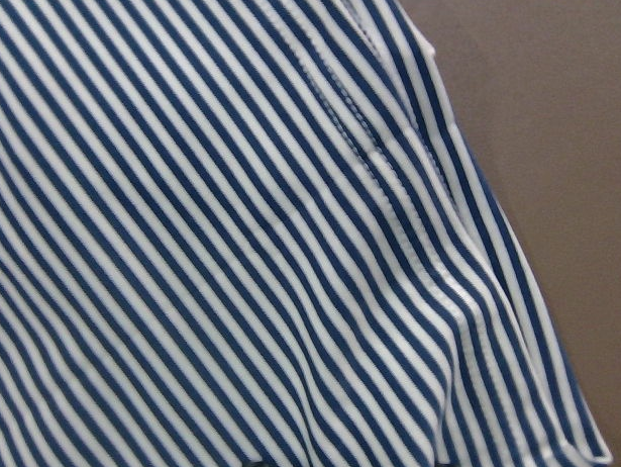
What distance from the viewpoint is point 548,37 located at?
0.156 m

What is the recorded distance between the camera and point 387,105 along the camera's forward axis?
150 millimetres

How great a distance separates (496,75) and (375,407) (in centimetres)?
11.5

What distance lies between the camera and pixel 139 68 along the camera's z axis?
0.153 meters

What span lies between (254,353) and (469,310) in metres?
0.069

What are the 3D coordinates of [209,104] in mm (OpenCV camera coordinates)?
(-33, -42, 152)

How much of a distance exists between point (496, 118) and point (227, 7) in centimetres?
9.6

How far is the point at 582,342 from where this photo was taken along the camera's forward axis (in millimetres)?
151

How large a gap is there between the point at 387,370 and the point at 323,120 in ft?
0.270

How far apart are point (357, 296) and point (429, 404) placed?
0.130 ft

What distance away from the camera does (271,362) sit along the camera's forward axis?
0.492 feet

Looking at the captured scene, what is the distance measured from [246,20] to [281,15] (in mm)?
11

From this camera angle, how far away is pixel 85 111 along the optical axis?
0.151 metres

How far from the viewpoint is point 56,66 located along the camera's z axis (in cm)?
15.1

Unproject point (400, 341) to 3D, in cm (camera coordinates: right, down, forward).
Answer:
(2.9, 3.4, 14.8)

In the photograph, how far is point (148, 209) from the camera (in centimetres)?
15.0

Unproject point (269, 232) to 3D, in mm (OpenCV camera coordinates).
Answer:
(-13, 0, 152)

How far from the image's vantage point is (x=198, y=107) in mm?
152
